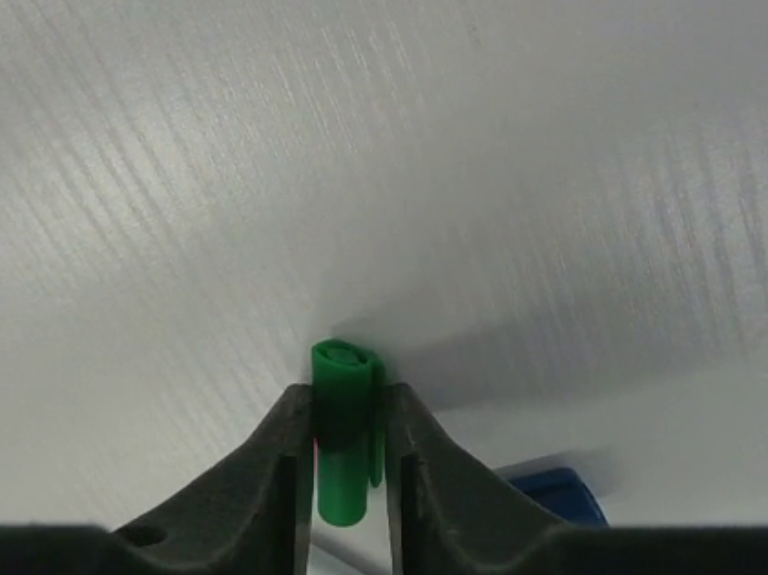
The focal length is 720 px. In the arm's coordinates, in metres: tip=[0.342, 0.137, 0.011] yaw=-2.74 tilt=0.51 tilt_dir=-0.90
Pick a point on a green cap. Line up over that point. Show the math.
Green cap: pixel (349, 376)
Spot straight below the gripper: (349, 399)
Offset right in the image ≈ 0.002 m
Offset up in the image ≈ 0.010 m
Image right, in the arm's axes = (cos(yaw), sin(yaw)) = (cos(-2.74), sin(-2.74)) = (-0.920, -0.391)
Image up, in the arm's axes = (-sin(yaw), cos(yaw)) = (0.391, -0.920)
Move = offset right * image right + offset up * image up = 0.002 * (-0.920, -0.391) + 0.010 * (0.391, -0.920) = (0.002, -0.010) m
Target = tip + move = (0.342, 0.137) + (0.002, -0.010) = (0.344, 0.127) m
Distance to move = sqrt(0.002^2 + (-0.010)^2) = 0.010 m
Lined up already (within 0.02 m)? 0.010 < 0.02, so yes
